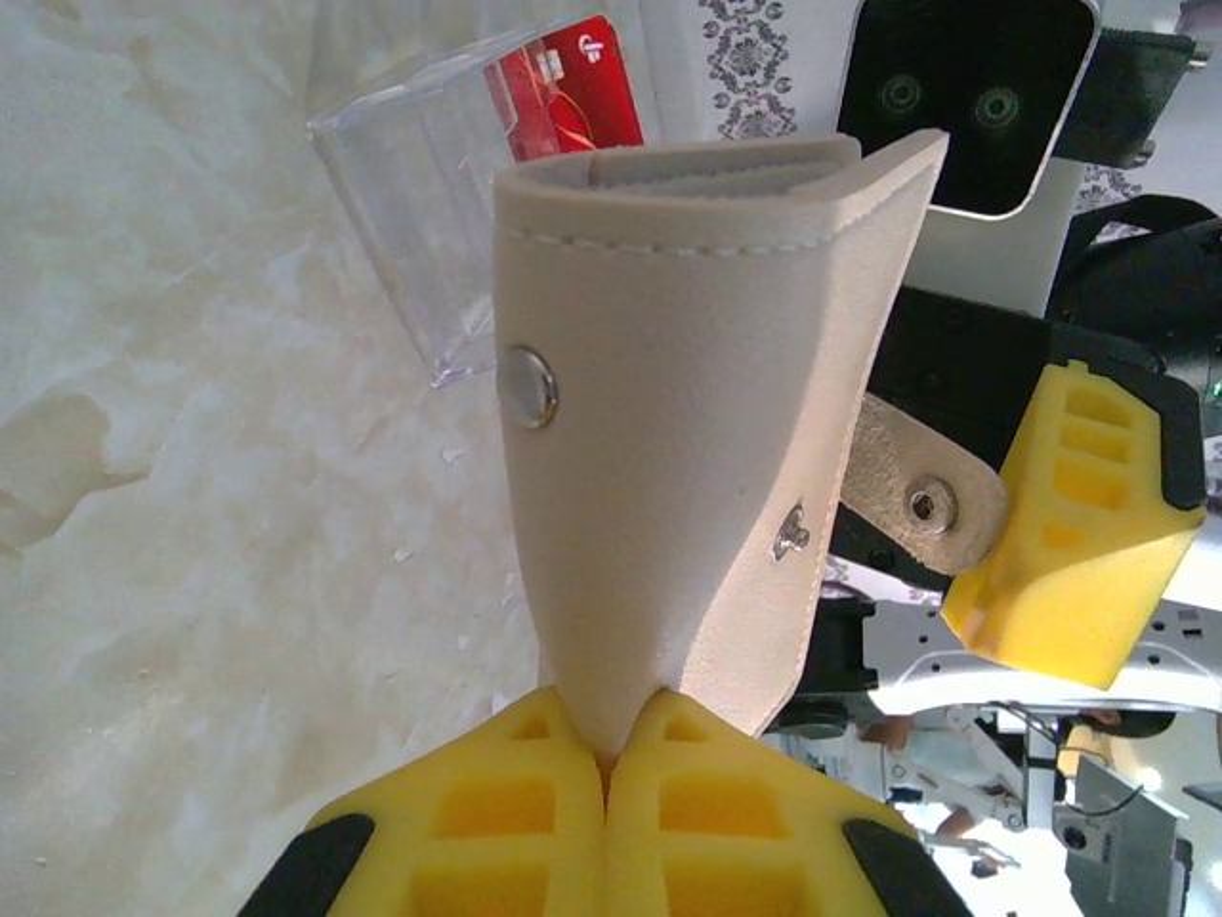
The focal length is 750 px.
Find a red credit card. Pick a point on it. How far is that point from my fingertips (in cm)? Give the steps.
Where the fingertips would meet: pixel (604, 739), depth ≈ 9.4 cm
Red credit card: pixel (562, 94), depth ≈ 30.3 cm
Ahead = object depth − fingertip depth = 30.3 − 9.4 = 20.9 cm
Right of the fingertips ≈ -1.5 cm
Down from the fingertips ≈ -18.4 cm
Total distance = √(ahead² + right² + down²) = √(20.9² + (-1.5)² + (-18.4)²) = 27.9 cm
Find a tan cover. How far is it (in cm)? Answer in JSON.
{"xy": [701, 291], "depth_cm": 6.1}
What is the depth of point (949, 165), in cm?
15.4
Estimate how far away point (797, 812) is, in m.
0.065
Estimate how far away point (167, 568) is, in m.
0.190
